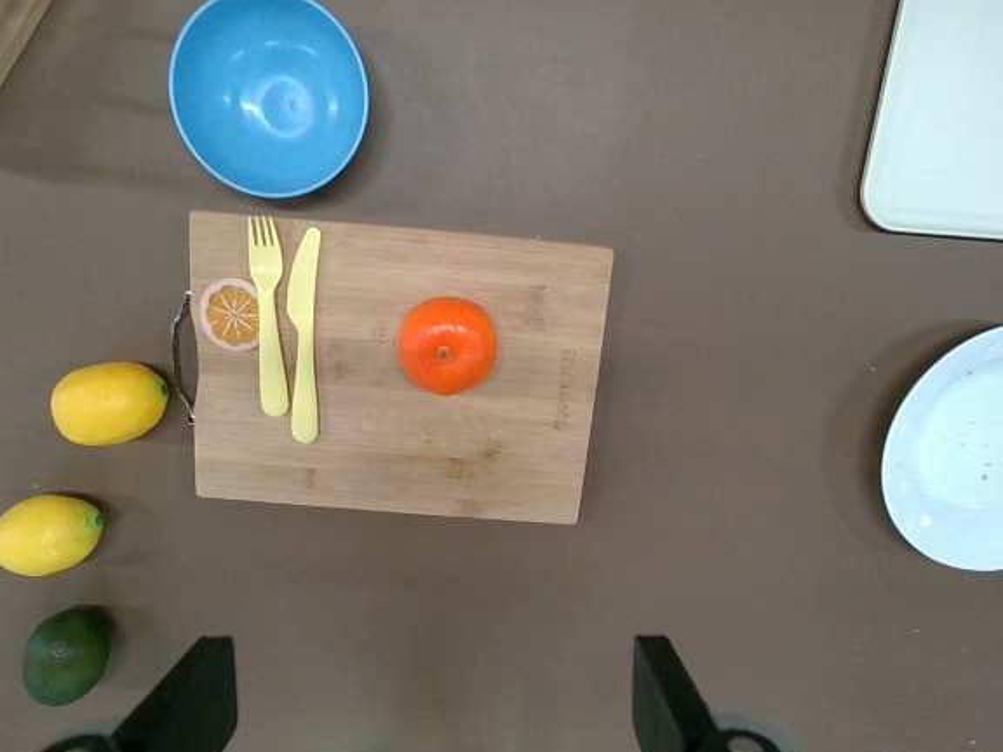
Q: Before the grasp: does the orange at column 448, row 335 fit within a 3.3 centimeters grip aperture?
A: nope
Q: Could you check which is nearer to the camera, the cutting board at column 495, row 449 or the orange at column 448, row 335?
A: The orange is nearer.
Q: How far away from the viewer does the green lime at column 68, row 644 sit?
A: Estimated at 57 centimeters.
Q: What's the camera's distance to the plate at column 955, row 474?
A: Around 59 centimeters.
